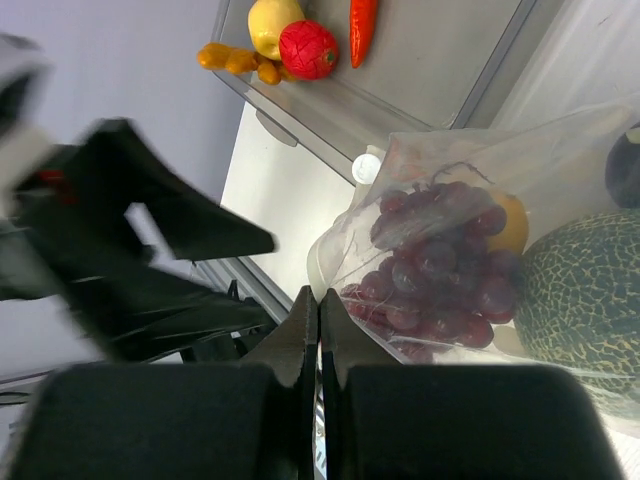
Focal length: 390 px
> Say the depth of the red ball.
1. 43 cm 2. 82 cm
1
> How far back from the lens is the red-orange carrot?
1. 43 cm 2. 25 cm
1
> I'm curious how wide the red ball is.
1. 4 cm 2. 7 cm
2
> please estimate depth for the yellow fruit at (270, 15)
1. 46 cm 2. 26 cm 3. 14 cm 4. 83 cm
1
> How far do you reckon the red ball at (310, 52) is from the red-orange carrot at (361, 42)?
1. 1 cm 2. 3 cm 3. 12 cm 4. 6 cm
4
